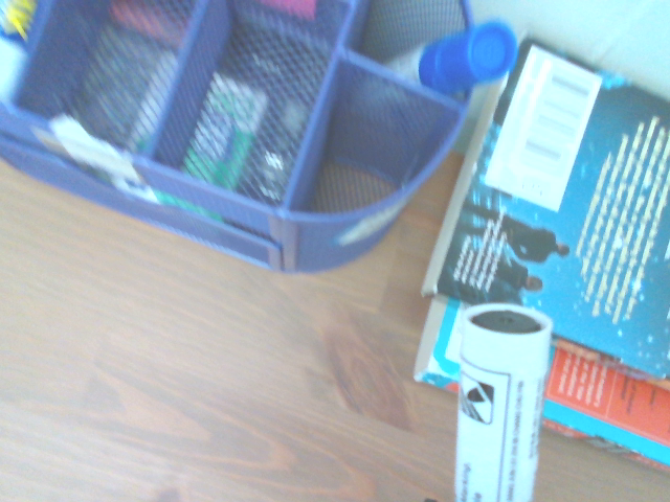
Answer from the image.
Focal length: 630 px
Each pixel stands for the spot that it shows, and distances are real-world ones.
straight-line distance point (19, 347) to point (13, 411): 1 in.
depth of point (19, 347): 11 in.
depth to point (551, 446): 12 in.
